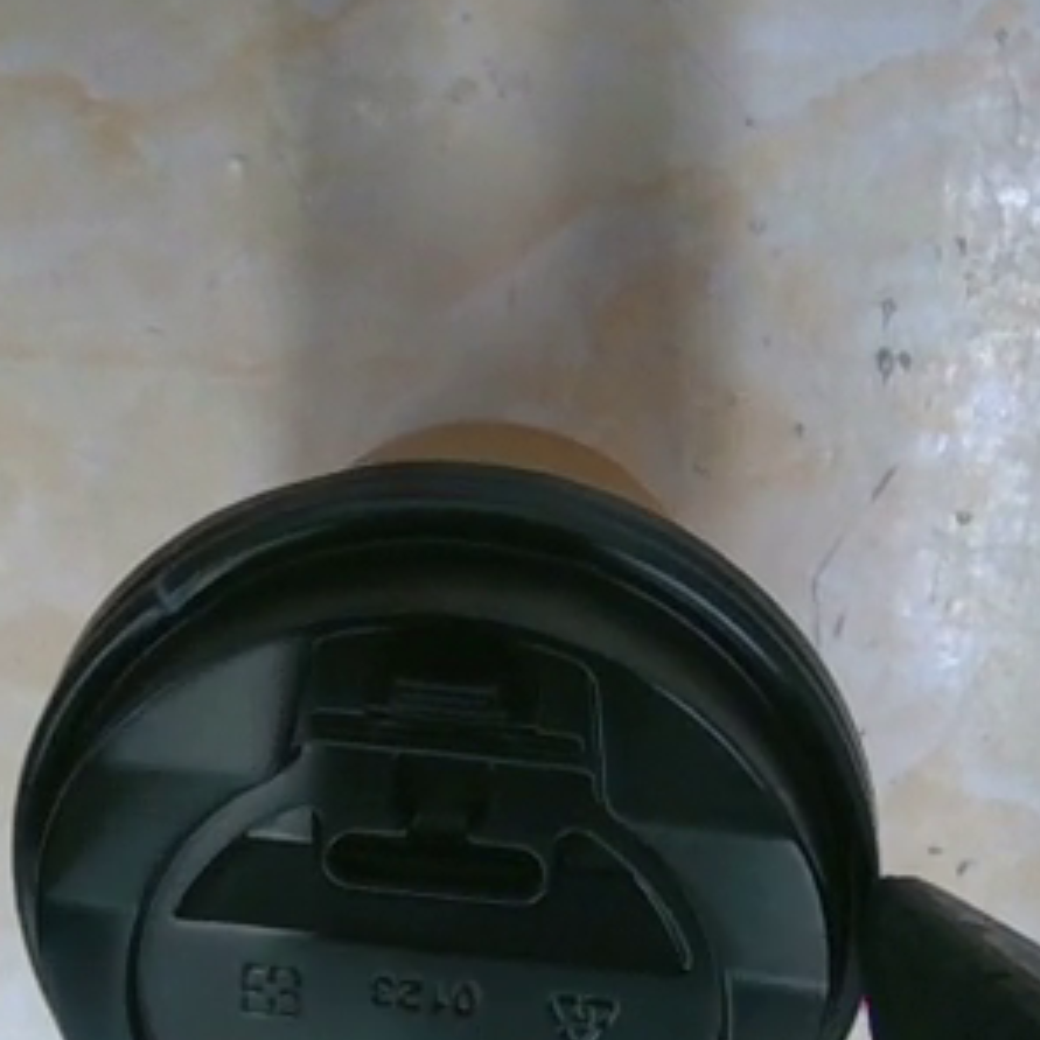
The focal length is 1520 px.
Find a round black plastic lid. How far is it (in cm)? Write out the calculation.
Pixel: (446, 817)
Edge pixels: (19, 868), (870, 868)
Span in pixels = 870 - 19 = 851 px
Actual span ≈ 8.0 cm
Distance from the camera = focal length * actual span / span in pixels = 1520 * 8.0 / 851 = 14.3 cm
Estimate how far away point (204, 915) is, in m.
0.141
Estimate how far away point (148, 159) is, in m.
0.218
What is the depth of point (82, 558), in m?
0.244
